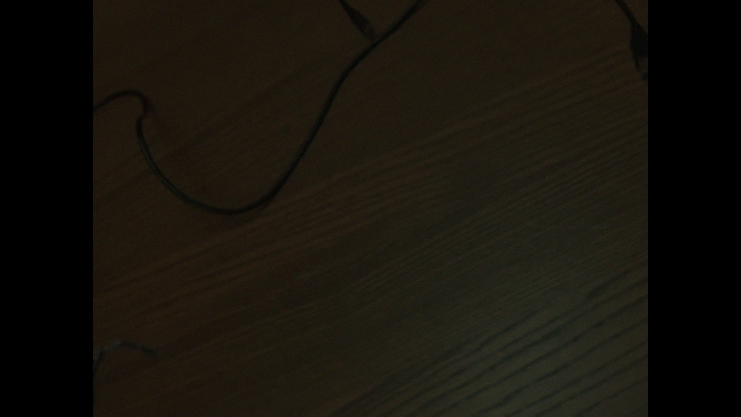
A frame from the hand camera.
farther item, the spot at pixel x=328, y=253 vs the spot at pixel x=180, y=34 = the spot at pixel x=180, y=34
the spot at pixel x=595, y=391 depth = 40.8 cm
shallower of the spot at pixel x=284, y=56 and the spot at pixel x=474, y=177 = the spot at pixel x=474, y=177
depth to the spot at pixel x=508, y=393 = 42.6 cm
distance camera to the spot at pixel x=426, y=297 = 46.8 cm
